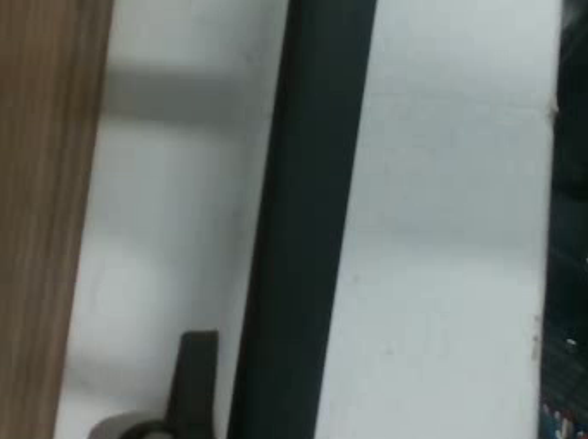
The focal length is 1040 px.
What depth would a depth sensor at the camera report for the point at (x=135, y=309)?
0.252 m.
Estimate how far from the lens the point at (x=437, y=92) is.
0.250 m.
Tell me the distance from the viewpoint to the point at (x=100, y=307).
0.252 m.
